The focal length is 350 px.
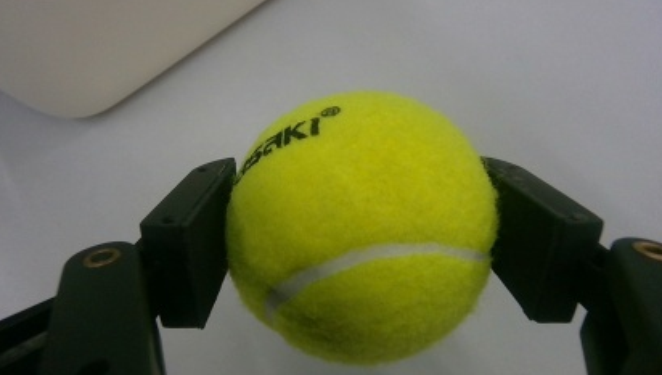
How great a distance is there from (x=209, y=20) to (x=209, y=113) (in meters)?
0.054

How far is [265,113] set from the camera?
20.0 cm

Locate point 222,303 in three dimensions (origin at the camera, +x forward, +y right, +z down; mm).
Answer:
(165, -51, 55)

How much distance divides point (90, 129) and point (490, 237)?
22.0 cm

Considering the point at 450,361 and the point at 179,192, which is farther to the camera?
the point at 450,361

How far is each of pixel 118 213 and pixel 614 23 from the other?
0.307 meters

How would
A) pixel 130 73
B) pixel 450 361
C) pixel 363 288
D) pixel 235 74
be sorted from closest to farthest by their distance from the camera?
pixel 363 288 → pixel 450 361 → pixel 130 73 → pixel 235 74

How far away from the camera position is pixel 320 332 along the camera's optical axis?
0.237 feet

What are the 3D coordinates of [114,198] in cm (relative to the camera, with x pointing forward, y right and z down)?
(18.6, -11.6, 0.6)

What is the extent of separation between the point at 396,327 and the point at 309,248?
0.93 inches

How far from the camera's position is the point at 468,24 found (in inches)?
8.49

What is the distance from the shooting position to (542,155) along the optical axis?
0.183 m

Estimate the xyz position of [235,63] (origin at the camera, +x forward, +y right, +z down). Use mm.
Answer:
(214, -59, -76)

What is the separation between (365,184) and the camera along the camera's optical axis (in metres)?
0.069

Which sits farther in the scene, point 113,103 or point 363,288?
point 113,103

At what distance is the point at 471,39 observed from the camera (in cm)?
21.2

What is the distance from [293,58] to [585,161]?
17.2cm

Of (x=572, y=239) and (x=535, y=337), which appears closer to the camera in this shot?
(x=572, y=239)

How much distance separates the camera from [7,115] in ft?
0.685

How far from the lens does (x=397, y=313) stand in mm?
69

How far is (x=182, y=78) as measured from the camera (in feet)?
0.695

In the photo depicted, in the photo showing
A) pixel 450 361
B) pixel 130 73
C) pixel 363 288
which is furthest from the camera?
pixel 130 73

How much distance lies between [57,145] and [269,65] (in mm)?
131
